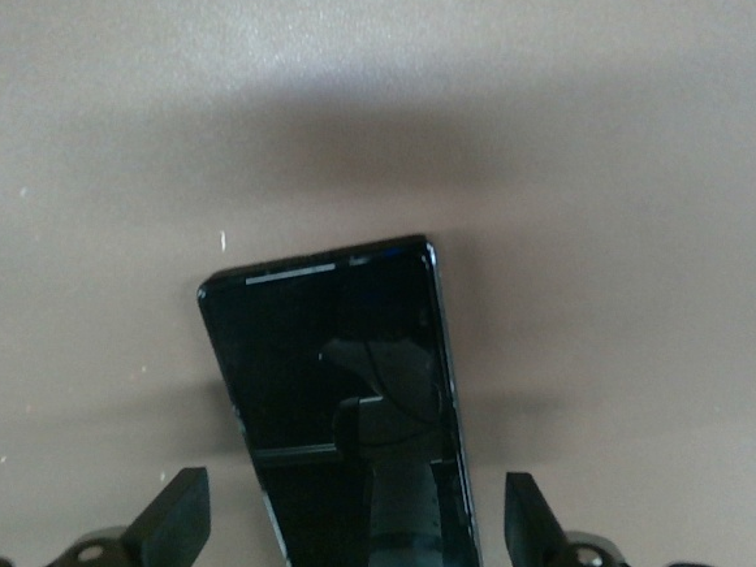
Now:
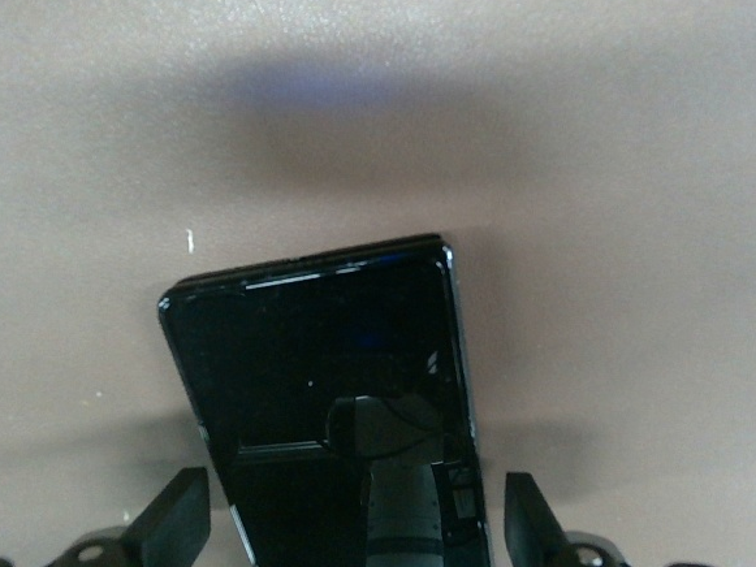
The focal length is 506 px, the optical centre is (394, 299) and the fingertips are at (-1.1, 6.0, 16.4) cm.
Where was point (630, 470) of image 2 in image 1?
[594, 434]
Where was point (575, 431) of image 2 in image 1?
[545, 399]
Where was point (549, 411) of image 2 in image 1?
[521, 383]
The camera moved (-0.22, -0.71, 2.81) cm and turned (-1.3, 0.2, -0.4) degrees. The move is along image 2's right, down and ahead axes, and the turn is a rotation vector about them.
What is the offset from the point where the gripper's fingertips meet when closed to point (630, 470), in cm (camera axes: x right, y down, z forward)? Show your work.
Same point in image 1: (594, 434)
Lens distortion: small
With the camera's turn undone = (594, 434) rotated by (1.3, -0.2, 0.4) degrees = (590, 423)
Disparity in y = 423 - 470 = -47 px
Pixels from centre = 423 - 299 = 124 px
Depth = (focal length * move down - pixels from centre * move ahead) / disparity = (506 * (-0.71) - 124 * 2.81) / (-47) = (-359.26 - 348.44) / (-47) = -707.7 / (-47) = 15.1 cm
Right of the camera = (x - centre x) * depth / focal length = (630 - 394) * 15.1 / 506 = 7.0 cm
Down from the camera = (y - centre y) * depth / focal length = (470 - 299) * 15.1 / 506 = 5.1 cm
Offset = (right, down, depth) - fingertips = (7.0, 5.1, 15.1) - (-1.1, 6.0, 16.4) = (8.1, -0.9, -1.3) cm
Between the fingers? no
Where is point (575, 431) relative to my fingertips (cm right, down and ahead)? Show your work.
Same point in image 1: (545, 399)
Lens distortion: small
With the camera's turn undone = (545, 399) rotated by (1.3, -0.2, 0.4) degrees = (542, 388)
Disparity in y = 388 - 431 = -43 px
Pixels from centre = 388 - 299 = 89 px
Depth = (focal length * move down - pixels from centre * move ahead) / disparity = (506 * (-0.71) - 89 * 2.81) / (-43) = (-359.26 - 250.09) / (-43) = -609.35 / (-43) = 14.2 cm
Right of the camera = (x - centre x) * depth / focal length = (575 - 394) * 14.2 / 506 = 5.1 cm
Down from the camera = (y - centre y) * depth / focal length = (431 - 299) * 14.2 / 506 = 3.7 cm
Offset = (right, down, depth) - fingertips = (5.1, 3.7, 14.2) - (-1.1, 6.0, 16.4) = (6.2, -2.3, -2.2) cm
Between the fingers? no
